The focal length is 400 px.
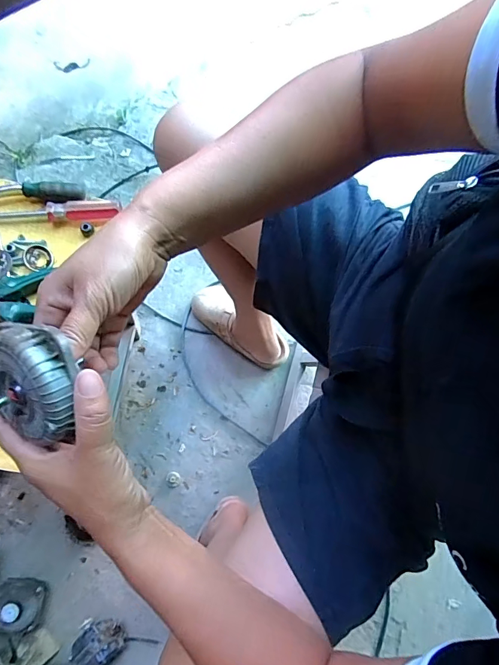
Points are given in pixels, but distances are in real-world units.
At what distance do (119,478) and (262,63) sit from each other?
137.1 cm

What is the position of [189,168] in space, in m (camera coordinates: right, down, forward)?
(-0.044, -0.114, 0.295)

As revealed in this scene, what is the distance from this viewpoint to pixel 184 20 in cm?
125.3

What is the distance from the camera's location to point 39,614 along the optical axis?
0.644 metres

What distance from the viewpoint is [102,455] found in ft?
0.782

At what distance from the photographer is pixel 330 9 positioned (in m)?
1.262

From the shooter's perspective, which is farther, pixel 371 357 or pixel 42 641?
pixel 42 641

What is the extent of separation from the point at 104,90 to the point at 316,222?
3.047ft

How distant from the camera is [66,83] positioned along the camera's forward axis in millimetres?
1110

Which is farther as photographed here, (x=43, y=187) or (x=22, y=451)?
(x=43, y=187)

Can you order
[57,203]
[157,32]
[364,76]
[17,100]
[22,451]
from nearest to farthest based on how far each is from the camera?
1. [22,451]
2. [364,76]
3. [57,203]
4. [17,100]
5. [157,32]

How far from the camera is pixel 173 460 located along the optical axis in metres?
0.798

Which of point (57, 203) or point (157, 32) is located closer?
point (57, 203)

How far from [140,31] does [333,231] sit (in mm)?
1107

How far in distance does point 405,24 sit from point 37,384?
5.541 ft

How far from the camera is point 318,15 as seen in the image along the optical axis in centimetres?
125.0

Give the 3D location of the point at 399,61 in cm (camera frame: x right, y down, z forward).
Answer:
(10.0, -18.1, 30.8)

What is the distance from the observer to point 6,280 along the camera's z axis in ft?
1.373

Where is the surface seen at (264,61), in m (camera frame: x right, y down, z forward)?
(0.032, -0.783, 1.289)

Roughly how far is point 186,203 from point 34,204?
0.935ft

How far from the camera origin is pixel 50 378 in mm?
227

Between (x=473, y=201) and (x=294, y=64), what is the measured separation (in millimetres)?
1136

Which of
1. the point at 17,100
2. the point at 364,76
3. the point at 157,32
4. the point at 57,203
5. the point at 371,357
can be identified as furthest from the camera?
the point at 157,32
